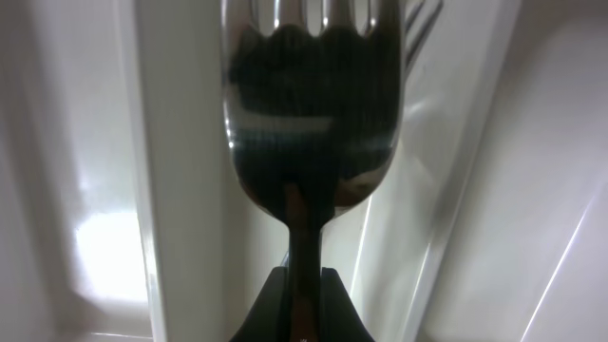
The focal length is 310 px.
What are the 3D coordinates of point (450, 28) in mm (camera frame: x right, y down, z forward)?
(61, -58, 124)

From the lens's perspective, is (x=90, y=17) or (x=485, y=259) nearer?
(x=90, y=17)

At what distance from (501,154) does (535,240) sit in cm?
5.4

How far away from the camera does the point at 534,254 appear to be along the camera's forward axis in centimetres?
16.0

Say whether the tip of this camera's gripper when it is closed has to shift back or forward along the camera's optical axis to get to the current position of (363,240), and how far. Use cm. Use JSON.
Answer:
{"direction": "forward", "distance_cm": 6.7}

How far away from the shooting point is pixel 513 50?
0.13 meters

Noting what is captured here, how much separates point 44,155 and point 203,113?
3.47 inches

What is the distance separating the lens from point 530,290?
16.8 centimetres

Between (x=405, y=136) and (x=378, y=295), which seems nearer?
(x=405, y=136)

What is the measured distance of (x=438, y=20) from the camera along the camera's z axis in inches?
4.86

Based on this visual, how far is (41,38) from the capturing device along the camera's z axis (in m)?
0.13

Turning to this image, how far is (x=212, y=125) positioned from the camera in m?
0.14

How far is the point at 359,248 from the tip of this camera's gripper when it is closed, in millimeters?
76

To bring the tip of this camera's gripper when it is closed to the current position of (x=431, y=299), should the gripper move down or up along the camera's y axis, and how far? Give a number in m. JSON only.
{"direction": "down", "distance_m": 0.039}

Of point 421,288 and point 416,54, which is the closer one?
point 416,54

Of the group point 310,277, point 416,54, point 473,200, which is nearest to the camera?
point 310,277

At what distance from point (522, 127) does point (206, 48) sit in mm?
143

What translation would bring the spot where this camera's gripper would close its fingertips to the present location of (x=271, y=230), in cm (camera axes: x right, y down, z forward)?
(-1.6, -0.3, 6.7)

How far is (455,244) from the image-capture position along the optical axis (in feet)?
0.53

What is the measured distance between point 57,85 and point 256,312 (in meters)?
0.14

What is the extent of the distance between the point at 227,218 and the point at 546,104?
15.7 centimetres

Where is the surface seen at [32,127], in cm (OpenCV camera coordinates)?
(-12.9, -2.0, 14.7)

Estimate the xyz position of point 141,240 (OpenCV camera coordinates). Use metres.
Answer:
(-0.079, 0.035, 0.151)

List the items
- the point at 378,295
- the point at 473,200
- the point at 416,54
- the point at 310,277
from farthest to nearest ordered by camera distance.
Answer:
1. the point at 378,295
2. the point at 473,200
3. the point at 416,54
4. the point at 310,277

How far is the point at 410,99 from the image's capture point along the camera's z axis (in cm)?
13.5

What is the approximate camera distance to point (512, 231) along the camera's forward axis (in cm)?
15.6

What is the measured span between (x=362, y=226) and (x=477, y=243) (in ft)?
0.20
